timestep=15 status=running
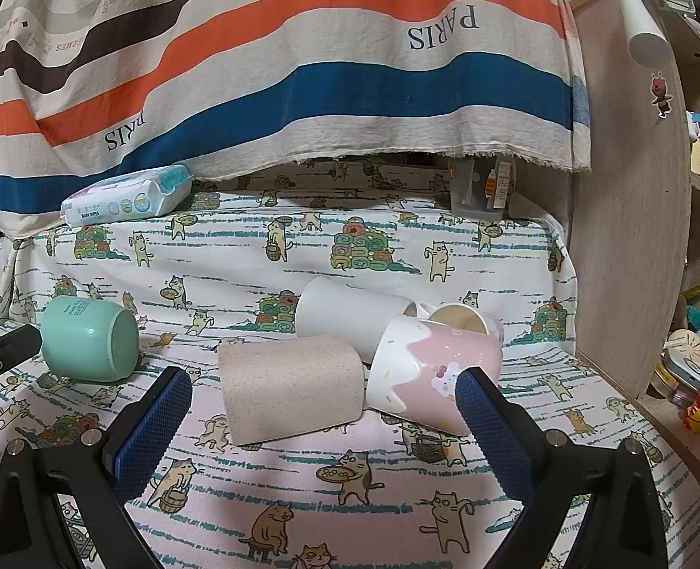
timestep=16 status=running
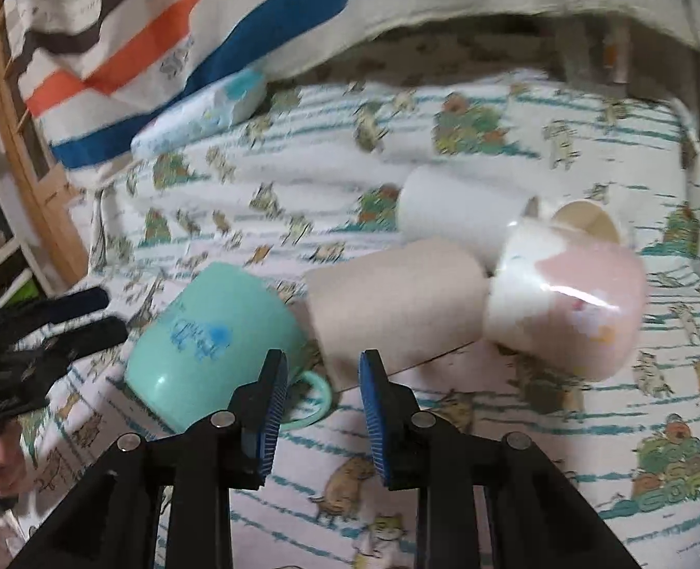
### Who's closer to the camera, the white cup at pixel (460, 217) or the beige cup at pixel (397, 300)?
The beige cup

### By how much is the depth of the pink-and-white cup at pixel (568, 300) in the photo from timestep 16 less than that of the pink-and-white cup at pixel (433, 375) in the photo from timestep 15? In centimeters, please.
7.6cm

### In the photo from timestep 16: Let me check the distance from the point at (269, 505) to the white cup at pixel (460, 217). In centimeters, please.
23.9cm

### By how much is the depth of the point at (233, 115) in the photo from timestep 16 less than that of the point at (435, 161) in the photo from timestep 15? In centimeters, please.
18.1cm

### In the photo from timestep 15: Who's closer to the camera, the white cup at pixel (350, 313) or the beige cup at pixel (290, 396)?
The beige cup

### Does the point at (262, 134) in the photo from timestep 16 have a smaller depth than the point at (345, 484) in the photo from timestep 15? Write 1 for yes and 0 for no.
0

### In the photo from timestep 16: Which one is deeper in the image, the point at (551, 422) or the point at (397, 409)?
The point at (551, 422)

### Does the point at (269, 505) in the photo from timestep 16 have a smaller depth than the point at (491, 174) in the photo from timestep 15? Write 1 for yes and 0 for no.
1

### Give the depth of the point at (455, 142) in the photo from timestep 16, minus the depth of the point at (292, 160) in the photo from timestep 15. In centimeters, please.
-5.8cm

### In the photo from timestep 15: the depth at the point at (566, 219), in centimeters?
38.2cm

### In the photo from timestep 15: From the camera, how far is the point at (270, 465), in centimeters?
19.7cm

